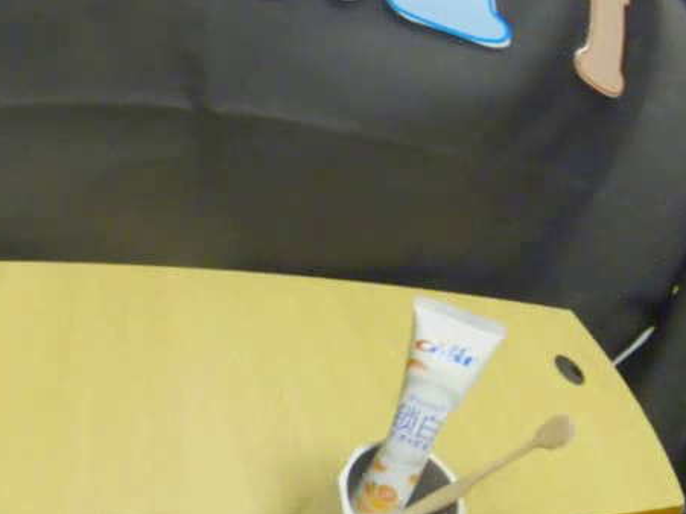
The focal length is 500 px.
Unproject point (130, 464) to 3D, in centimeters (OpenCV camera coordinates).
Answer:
(-13.4, 15.7, 27.1)

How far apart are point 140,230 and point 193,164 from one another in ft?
0.350

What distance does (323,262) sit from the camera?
63.1 centimetres

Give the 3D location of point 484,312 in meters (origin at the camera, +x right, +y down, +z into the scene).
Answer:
(0.187, 0.067, 0.615)

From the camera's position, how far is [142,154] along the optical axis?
1.528 feet

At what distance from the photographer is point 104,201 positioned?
18.72 inches

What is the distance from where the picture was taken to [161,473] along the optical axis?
10.88 inches

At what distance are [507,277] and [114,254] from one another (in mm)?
580

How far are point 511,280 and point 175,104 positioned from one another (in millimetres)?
564

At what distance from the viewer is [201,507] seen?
0.877ft

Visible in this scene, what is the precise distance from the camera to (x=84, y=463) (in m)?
0.256

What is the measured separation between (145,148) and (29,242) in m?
0.185

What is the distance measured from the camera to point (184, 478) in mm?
282

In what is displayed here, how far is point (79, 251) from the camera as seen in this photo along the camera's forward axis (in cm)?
49.5

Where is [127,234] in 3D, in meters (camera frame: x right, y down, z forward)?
(-0.238, -0.033, 0.510)

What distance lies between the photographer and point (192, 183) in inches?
19.88
